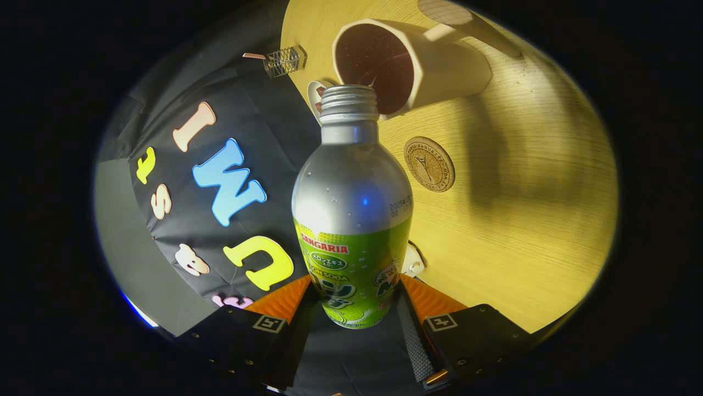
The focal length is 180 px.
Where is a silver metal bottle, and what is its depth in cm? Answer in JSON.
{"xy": [351, 192], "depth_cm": 7.1}
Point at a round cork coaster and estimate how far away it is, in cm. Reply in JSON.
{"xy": [429, 163], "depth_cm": 23.5}
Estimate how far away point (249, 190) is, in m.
0.639
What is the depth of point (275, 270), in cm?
71.8
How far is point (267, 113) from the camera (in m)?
0.589
